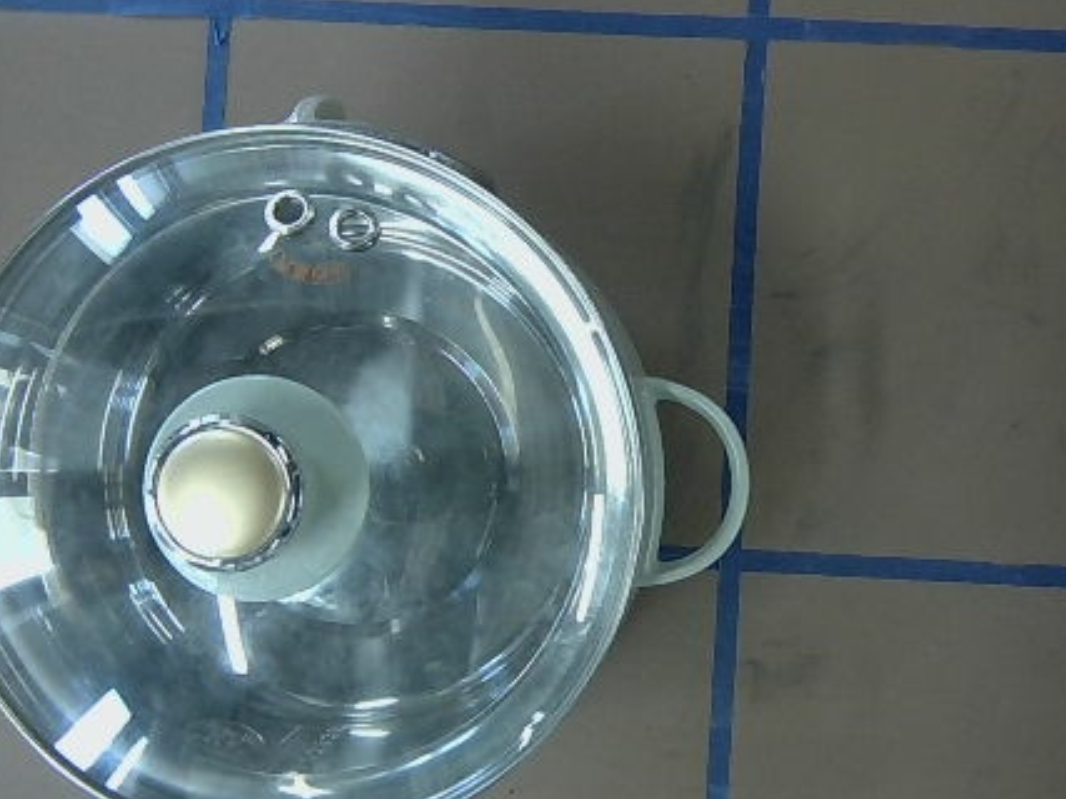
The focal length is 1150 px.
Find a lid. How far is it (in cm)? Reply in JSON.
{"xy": [283, 473], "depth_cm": 32.8}
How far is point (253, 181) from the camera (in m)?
0.397
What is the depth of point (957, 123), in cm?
51.6
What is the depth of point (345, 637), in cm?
44.1
